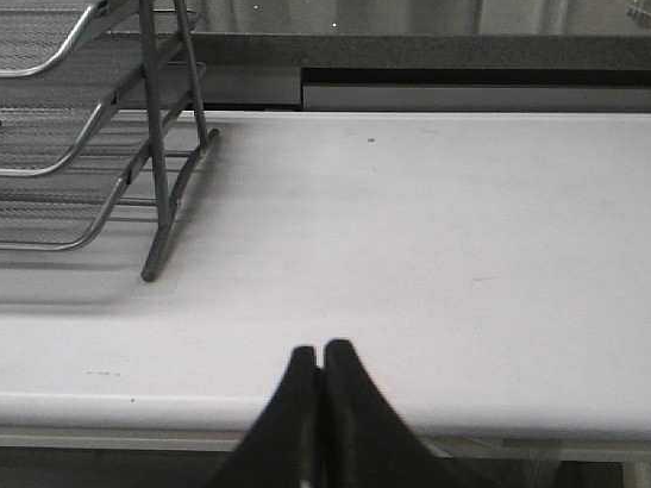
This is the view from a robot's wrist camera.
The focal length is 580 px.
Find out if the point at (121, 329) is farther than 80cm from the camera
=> no
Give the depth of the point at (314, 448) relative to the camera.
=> Estimated at 7.9cm.
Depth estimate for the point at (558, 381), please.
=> Roughly 35.9cm from the viewpoint.
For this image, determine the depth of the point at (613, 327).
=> Around 40.0cm.
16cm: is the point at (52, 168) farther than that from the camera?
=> yes
